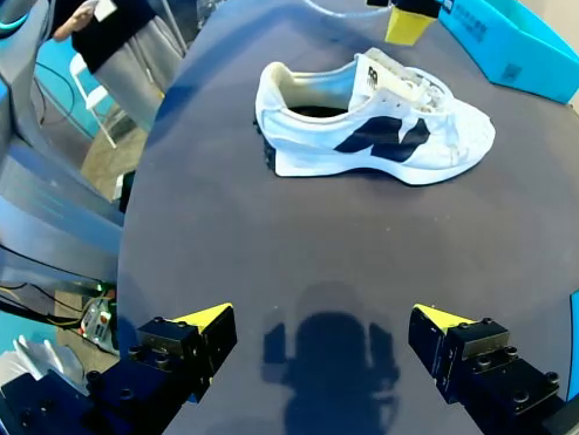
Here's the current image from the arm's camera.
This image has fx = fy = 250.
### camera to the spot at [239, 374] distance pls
roughly 8.7 in

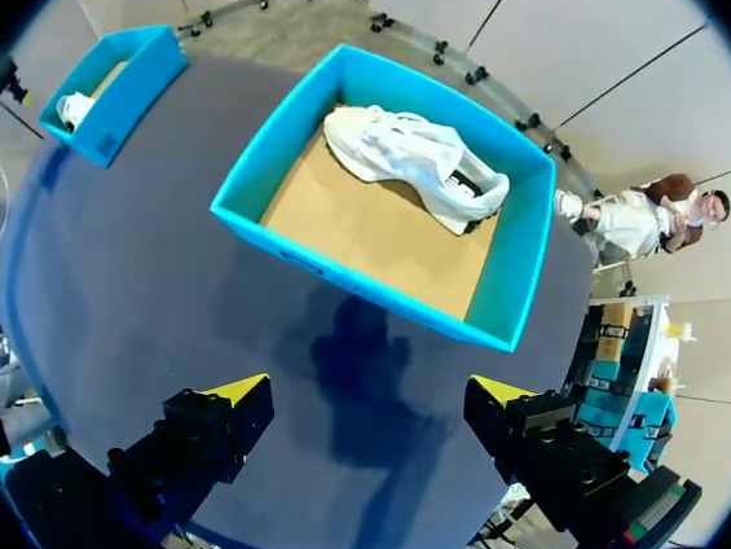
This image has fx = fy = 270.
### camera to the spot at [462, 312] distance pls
roughly 16.3 in

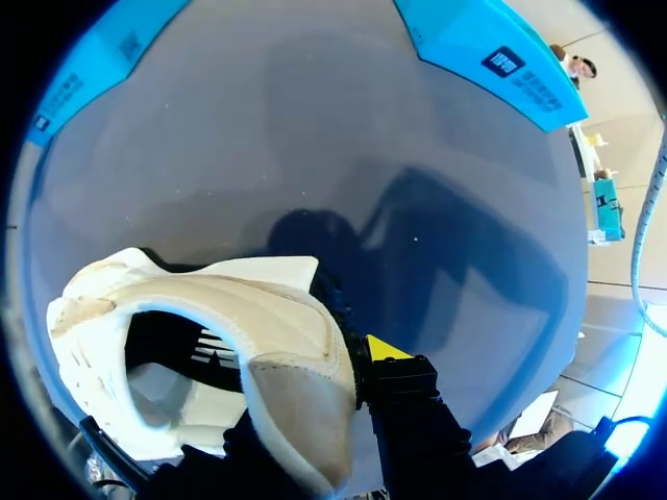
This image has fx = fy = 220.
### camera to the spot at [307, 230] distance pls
roughly 6.6 in

